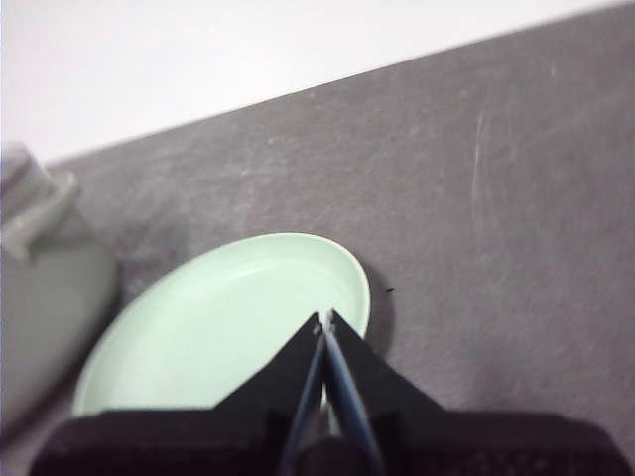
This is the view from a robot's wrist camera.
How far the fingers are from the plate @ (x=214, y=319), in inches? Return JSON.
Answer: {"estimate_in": 9}
